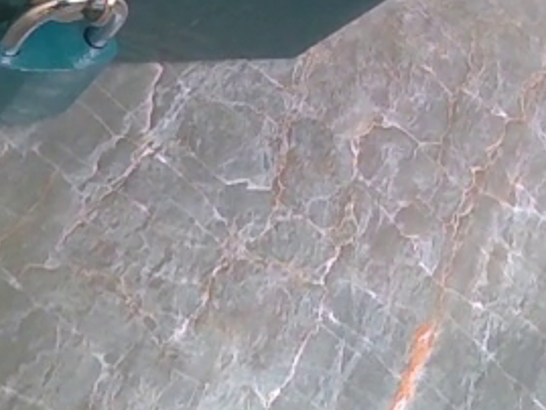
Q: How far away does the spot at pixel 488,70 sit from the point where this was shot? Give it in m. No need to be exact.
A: ~0.25 m
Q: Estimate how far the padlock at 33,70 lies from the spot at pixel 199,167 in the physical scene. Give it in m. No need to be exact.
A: ~0.06 m
